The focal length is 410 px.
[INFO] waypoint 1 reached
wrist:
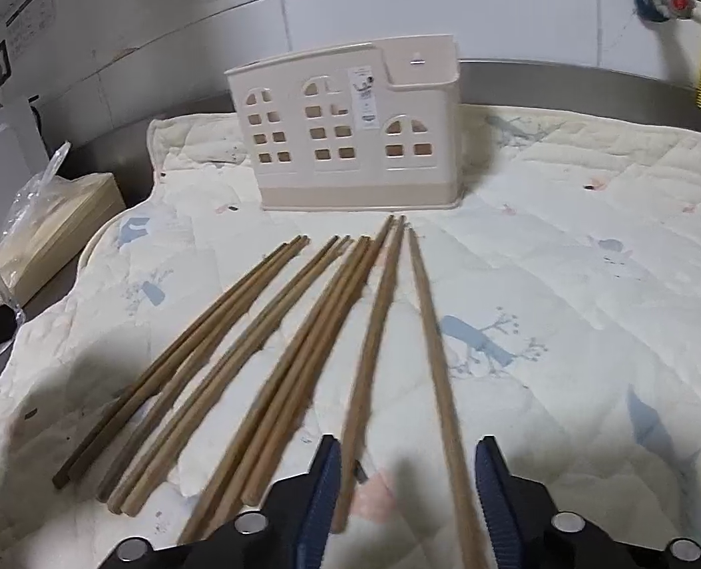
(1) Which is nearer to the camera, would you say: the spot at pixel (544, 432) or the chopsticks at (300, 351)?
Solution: spot at pixel (544, 432)
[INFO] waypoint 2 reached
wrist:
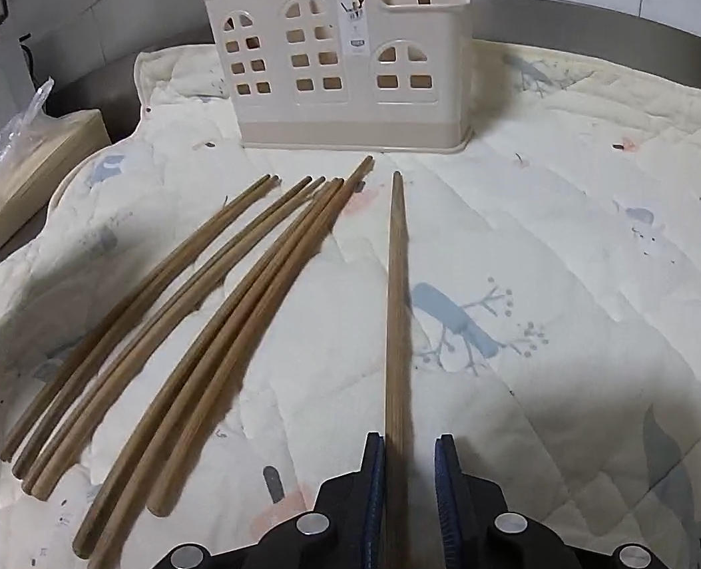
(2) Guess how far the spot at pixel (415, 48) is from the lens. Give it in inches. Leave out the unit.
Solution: 8.9
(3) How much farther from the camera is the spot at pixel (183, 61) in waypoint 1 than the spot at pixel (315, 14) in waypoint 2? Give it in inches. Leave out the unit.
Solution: 9.0
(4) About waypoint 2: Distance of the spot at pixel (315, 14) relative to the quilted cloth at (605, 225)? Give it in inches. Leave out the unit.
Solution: 8.7
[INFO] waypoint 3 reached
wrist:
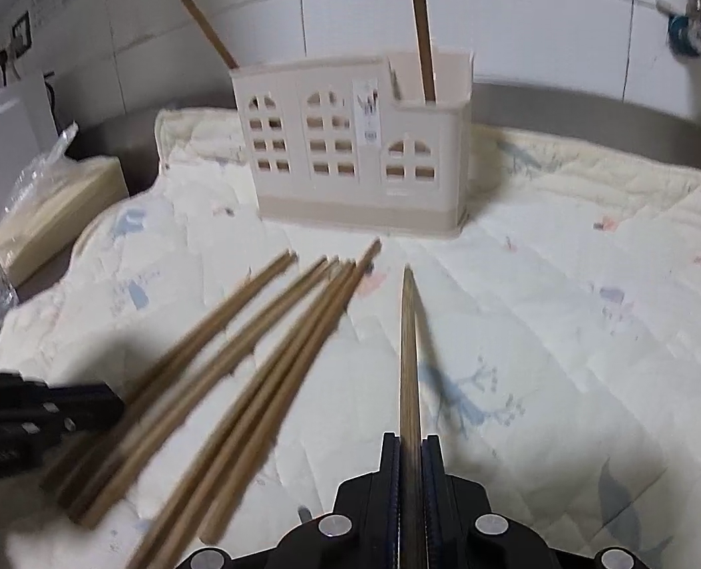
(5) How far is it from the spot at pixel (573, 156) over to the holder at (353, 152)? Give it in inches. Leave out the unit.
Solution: 8.1
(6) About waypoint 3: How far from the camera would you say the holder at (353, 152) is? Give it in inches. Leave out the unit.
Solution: 11.9
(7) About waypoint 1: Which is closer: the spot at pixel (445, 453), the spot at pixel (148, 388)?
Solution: spot at pixel (445, 453)
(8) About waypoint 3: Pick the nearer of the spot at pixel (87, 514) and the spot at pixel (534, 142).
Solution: spot at pixel (87, 514)
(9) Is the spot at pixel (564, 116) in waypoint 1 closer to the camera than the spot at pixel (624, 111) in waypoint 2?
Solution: No
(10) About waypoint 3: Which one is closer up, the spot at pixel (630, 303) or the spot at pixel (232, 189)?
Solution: spot at pixel (630, 303)
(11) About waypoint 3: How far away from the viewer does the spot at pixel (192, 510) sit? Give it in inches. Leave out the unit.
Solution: 5.9
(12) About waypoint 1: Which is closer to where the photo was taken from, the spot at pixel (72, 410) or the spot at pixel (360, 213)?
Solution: spot at pixel (72, 410)
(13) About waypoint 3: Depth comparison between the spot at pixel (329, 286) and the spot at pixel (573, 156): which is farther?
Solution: spot at pixel (573, 156)
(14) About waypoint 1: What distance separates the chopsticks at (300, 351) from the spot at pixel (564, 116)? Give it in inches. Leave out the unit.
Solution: 13.3
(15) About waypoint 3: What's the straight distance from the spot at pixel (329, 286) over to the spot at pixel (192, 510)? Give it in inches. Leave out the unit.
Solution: 6.5
